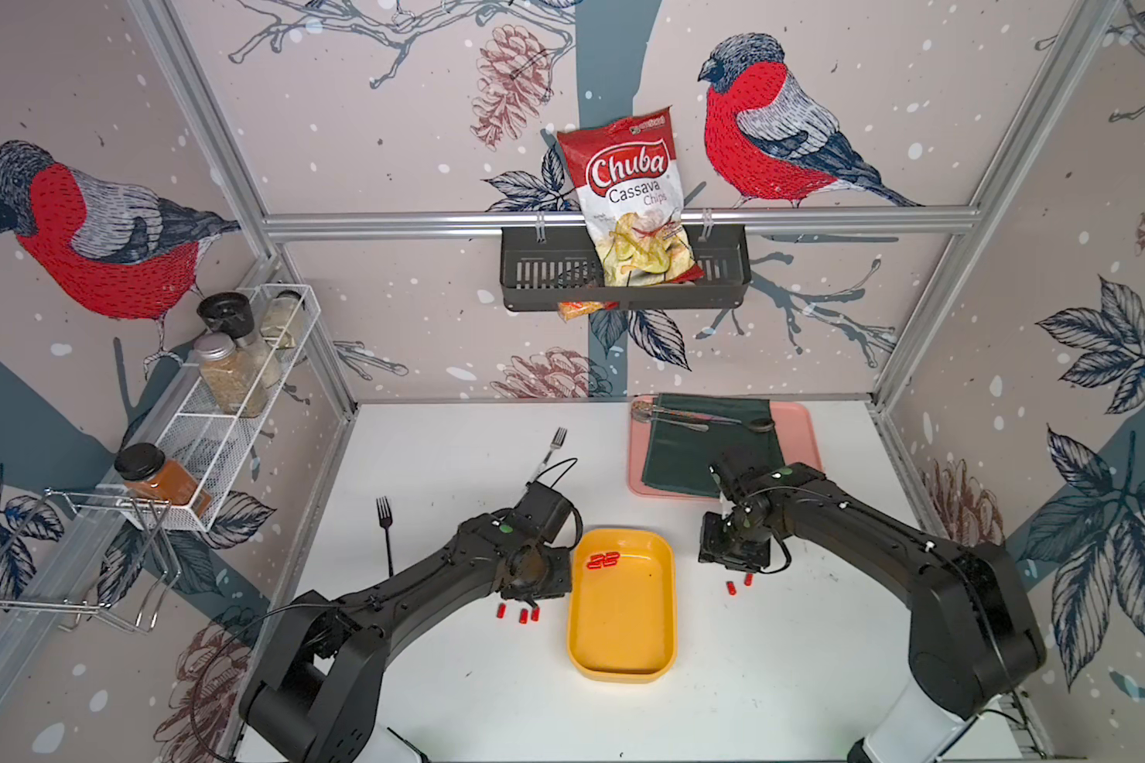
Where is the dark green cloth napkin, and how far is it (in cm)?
(694, 462), 111.9 cm
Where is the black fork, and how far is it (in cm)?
(383, 504), 105.1 cm
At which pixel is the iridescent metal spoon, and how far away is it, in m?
(647, 413), 1.202 m
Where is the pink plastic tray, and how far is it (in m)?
(796, 425), 1.179 m
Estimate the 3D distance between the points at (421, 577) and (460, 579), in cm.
4.1
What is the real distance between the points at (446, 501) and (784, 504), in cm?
65.0
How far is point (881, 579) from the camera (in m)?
0.545
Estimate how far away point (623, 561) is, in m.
0.980
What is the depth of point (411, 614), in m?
0.497
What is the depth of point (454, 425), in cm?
118.4
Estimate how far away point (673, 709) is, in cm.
82.7
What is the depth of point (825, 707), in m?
0.826
